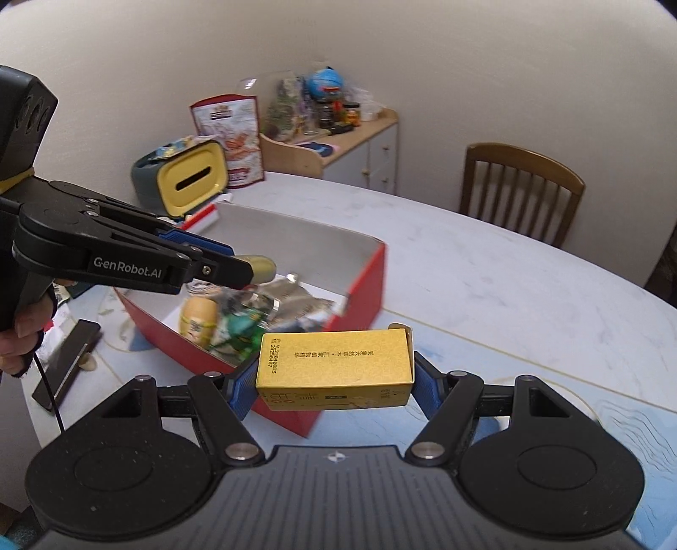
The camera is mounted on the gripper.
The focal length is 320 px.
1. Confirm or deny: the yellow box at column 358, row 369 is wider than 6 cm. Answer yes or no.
No.
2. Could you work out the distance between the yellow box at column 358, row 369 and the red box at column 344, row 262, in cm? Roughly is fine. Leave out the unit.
29
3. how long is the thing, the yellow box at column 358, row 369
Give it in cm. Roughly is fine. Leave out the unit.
6
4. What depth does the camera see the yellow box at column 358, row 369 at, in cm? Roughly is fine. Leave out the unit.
12
